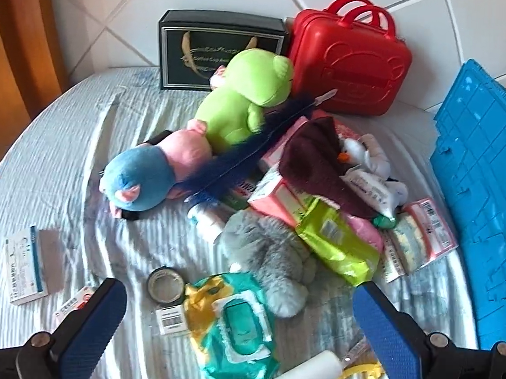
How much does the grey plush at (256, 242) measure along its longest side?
149 mm.

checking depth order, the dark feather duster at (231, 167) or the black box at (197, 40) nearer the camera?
The dark feather duster.

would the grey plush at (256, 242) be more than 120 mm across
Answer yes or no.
No.

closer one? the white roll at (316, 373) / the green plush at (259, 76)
The white roll.

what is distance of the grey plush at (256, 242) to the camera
347 mm.

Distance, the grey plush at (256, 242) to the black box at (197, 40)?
442 mm.

